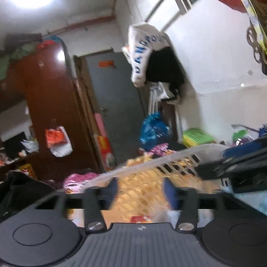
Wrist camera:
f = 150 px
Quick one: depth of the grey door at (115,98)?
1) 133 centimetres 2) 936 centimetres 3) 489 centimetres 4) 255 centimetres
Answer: 4) 255 centimetres
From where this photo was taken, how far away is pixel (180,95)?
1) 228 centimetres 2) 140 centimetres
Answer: 2) 140 centimetres
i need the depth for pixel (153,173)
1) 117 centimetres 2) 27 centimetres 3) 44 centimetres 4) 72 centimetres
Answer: 2) 27 centimetres
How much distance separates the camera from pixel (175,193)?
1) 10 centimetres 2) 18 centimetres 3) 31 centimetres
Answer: 1) 10 centimetres
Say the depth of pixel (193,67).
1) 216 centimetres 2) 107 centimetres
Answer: 2) 107 centimetres
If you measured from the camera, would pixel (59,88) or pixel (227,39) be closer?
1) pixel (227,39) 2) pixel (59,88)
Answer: 1) pixel (227,39)
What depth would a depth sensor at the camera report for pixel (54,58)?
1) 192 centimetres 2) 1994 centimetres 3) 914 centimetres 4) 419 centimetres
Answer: 1) 192 centimetres
